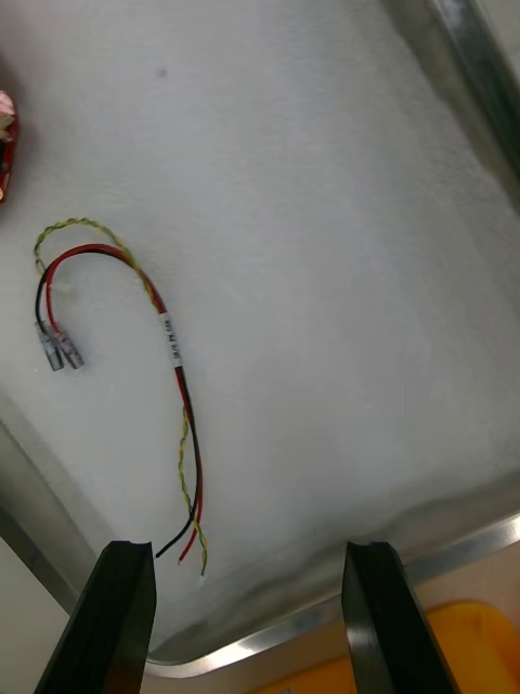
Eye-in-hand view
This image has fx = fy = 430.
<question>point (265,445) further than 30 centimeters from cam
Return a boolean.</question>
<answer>False</answer>
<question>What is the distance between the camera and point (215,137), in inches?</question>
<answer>It's 6.5 inches away.</answer>
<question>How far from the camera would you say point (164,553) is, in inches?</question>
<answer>Close to 8.2 inches.</answer>
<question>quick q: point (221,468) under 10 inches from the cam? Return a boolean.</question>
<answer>True</answer>
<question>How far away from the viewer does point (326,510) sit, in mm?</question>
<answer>I'd estimate 196 millimeters.</answer>
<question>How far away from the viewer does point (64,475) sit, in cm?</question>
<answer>20.7 centimeters.</answer>
